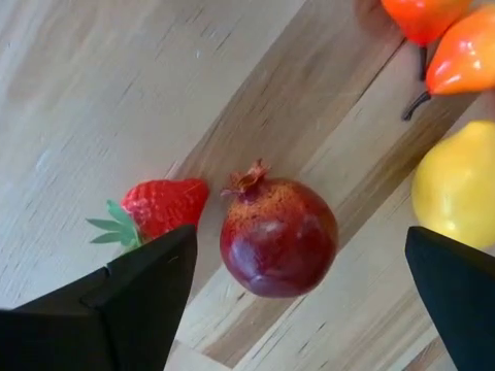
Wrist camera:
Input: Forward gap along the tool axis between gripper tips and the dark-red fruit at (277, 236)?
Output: 0.008 metres
